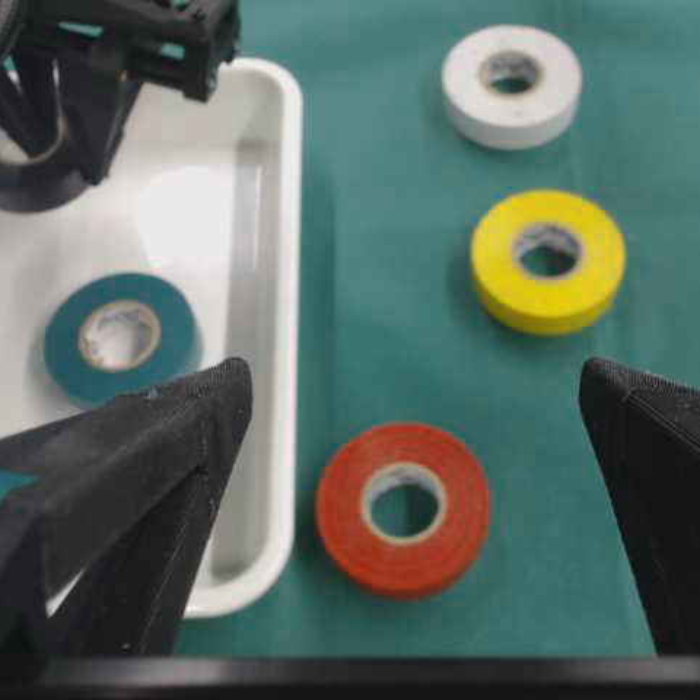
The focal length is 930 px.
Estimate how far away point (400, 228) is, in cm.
48.8
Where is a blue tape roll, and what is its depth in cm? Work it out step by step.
Position in the image: (142, 299)
Edge pixels: (46, 359), (191, 311)
Span in pixels = √((191 − 46)² + (359 − 311)²) = 153 px
Actual span ≈ 7.0 cm
Distance from the camera = focal length × actual span / span in pixels = 930 × 7.0 / 153 = 42.5 cm
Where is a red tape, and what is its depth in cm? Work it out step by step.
Position in the image: (410, 568)
Edge pixels: (403, 425), (403, 598)
Span in pixels = 598 − 425 = 173 px
Actual span ≈ 7.5 cm
Distance from the camera = focal length × actual span / span in pixels = 930 × 7.5 / 173 = 40.3 cm
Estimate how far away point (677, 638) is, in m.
0.124
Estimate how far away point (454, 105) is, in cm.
50.7
